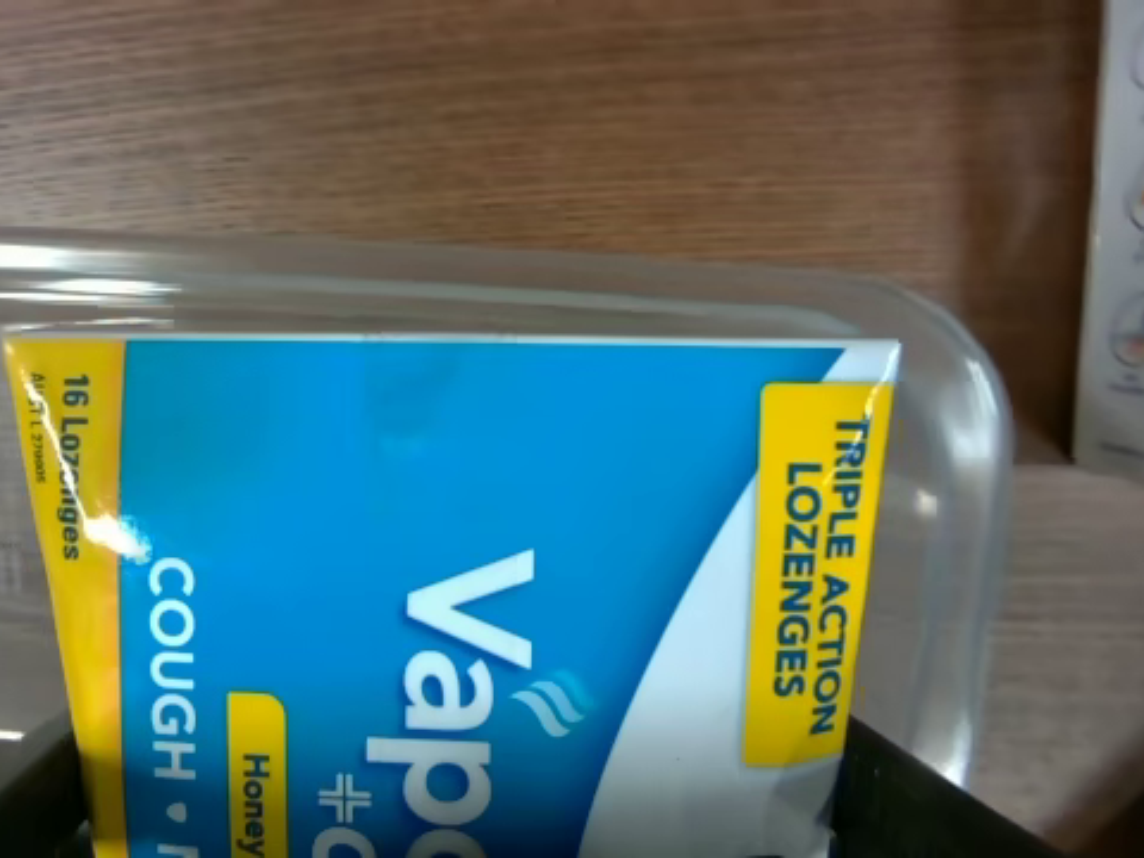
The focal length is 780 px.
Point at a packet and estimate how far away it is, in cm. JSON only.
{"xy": [461, 568], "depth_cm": 6.9}
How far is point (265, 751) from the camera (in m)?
0.071
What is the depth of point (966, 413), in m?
0.178
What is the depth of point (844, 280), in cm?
17.7
